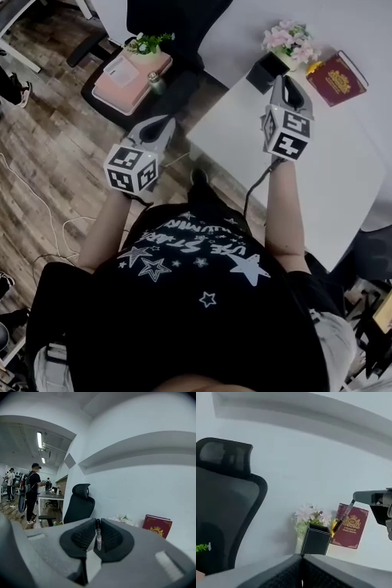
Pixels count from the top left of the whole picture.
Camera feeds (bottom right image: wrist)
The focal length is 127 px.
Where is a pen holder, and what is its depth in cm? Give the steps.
Position in the image: (315, 540)
Edge pixels: (304, 538), (329, 544)
Span in the image = sqrt((329 - 304)**2 + (544 - 538)**2) = 26 px
Actual span ~ 8.8 cm
Depth = focal length * actual span / span in the image = 127 * 8.8 / 26 = 43.0 cm
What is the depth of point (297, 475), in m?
0.708
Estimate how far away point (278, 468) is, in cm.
70.5
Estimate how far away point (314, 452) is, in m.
0.707
